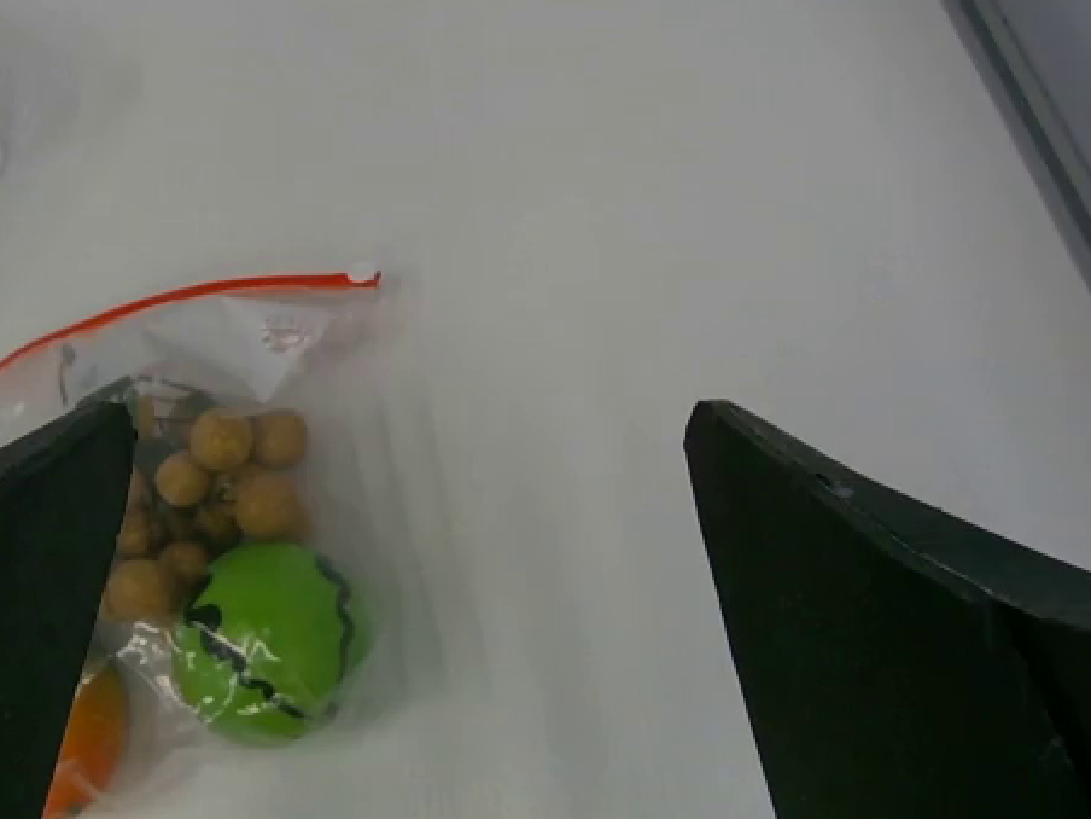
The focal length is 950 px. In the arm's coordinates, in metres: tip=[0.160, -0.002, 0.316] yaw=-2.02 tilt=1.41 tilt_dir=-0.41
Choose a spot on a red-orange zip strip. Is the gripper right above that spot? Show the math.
Red-orange zip strip: pixel (310, 281)
Where the gripper would land: (585, 687)
Offset right in the image: about -0.133 m
Offset up in the image: about 0.217 m
Image right, in the arm's axes = (cos(yaw), sin(yaw)) = (cos(-2.02), sin(-2.02)) = (-0.434, -0.901)
Image up, in the arm's axes = (-sin(yaw), cos(yaw)) = (0.901, -0.434)
Move = offset right * image right + offset up * image up = -0.133 * (-0.434, -0.901) + 0.217 * (0.901, -0.434) = (0.253, 0.026) m
Target = tip + move = (0.160, -0.002) + (0.253, 0.026) = (0.413, 0.024) m
Length of the move = sqrt(0.253^2 + 0.026^2) = 0.254 m
Lined up (within 0.02 m)? 0.254 >= 0.02, so no
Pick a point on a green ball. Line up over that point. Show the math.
Green ball: pixel (271, 636)
Where the gripper would land: (585, 687)
Offset right in the image: about -0.114 m
Offset up in the image: about 0.013 m
Image right, in the arm's axes = (cos(yaw), sin(yaw)) = (cos(-2.02), sin(-2.02)) = (-0.434, -0.901)
Image up, in the arm's axes = (-sin(yaw), cos(yaw)) = (0.901, -0.434)
Move = offset right * image right + offset up * image up = -0.114 * (-0.434, -0.901) + 0.013 * (0.901, -0.434) = (0.061, 0.097) m
Target = tip + move = (0.160, -0.002) + (0.061, 0.097) = (0.221, 0.095) m
Length of the move = sqrt(0.061^2 + 0.097^2) = 0.115 m
Already lined up (within 0.02 m)? 0.115 >= 0.02, so no
